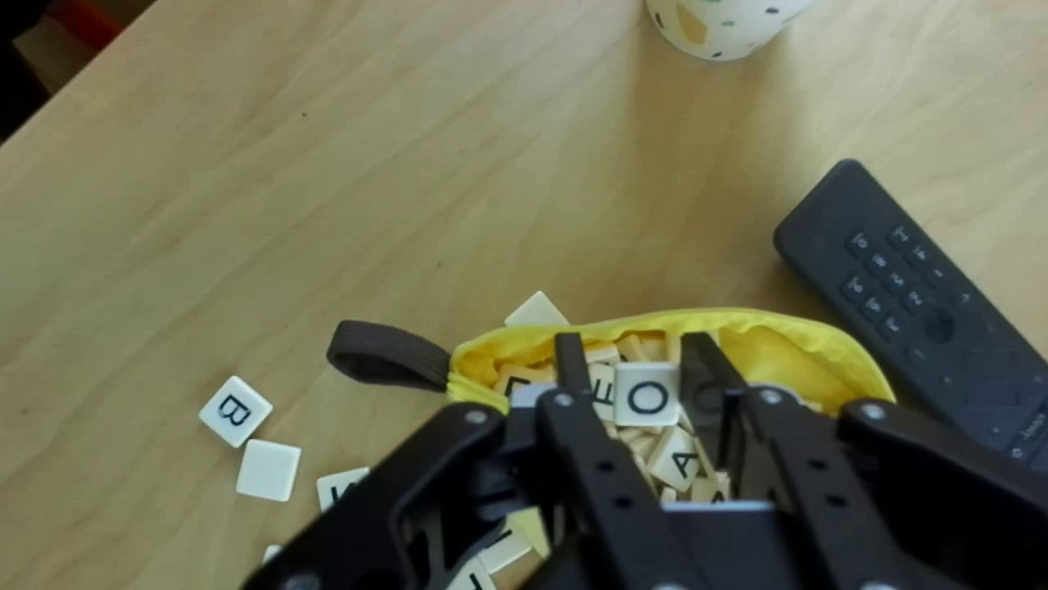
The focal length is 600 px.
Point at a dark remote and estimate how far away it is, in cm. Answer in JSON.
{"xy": [909, 304], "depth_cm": 21.6}
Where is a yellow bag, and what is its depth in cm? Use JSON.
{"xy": [806, 344], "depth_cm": 20.9}
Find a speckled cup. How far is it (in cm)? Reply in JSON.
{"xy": [725, 25], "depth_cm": 21.0}
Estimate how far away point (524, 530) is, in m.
0.209
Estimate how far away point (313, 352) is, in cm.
22.3
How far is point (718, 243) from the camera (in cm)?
23.6
